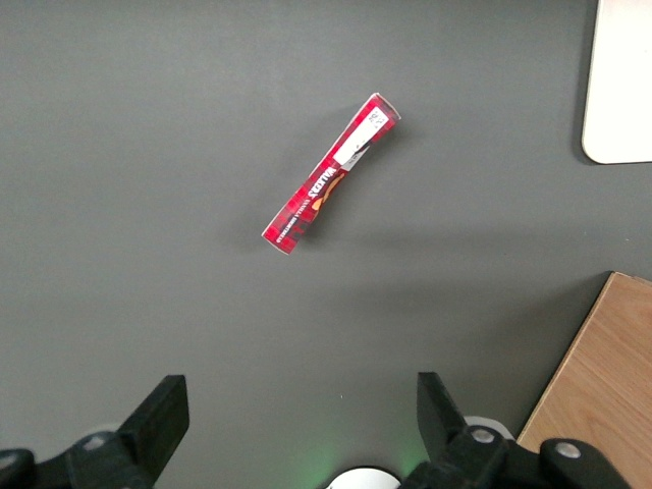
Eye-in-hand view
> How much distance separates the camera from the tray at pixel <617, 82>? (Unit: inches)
The tray at pixel <617, 82> is at a depth of 19.8 inches.
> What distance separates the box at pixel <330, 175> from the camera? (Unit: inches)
The estimated depth of the box at pixel <330, 175> from the camera is 17.7 inches.
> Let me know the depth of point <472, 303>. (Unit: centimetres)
From where the picture was taken, point <472, 303> is about 60.1 centimetres away.
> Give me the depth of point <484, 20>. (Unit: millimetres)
The distance between the lens and point <484, 20> is 496 millimetres.
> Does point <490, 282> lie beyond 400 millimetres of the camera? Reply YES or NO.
YES
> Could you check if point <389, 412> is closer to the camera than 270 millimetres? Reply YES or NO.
NO
